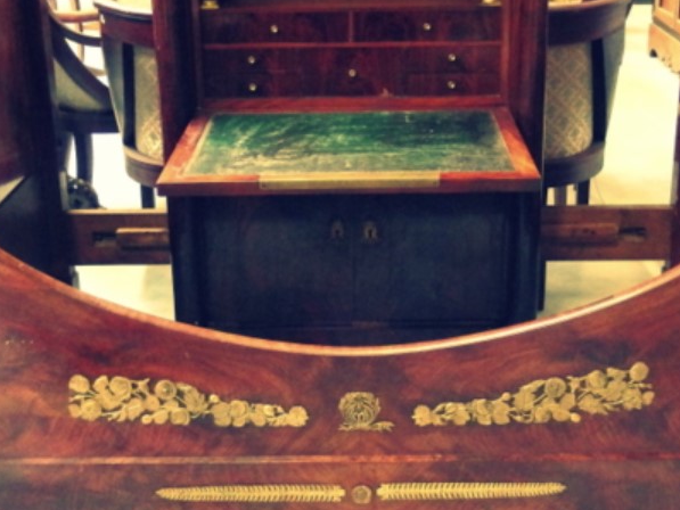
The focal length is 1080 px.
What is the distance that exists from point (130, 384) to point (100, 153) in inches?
118

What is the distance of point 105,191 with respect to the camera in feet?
12.6

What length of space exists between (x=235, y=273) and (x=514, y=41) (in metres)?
0.78

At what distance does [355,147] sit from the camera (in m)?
2.00

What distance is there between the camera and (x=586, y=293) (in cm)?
288

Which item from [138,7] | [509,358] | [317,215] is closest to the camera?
[509,358]

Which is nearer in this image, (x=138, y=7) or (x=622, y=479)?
(x=622, y=479)

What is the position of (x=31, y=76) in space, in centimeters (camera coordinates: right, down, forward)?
(-63, -36, 221)

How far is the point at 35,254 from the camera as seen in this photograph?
7.34 ft

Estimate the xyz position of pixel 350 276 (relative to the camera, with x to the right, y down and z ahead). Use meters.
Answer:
(0.02, 0.04, 2.33)

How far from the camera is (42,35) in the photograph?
2.23 metres

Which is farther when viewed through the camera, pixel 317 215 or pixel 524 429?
pixel 317 215

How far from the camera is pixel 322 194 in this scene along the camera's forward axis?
6.96 ft

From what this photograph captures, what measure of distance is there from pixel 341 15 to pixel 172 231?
58 cm

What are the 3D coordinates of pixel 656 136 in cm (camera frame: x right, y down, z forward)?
(126, -47, 423)

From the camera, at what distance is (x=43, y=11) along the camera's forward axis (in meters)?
2.23

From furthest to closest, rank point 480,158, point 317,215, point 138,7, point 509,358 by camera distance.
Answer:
point 138,7 > point 317,215 > point 480,158 > point 509,358

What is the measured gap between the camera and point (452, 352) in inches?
58.3

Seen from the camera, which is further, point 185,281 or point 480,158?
point 185,281

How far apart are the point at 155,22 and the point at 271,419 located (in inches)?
40.8

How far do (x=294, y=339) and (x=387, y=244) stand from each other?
307 mm

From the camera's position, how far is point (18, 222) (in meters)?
2.10

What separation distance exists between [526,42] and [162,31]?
750 millimetres
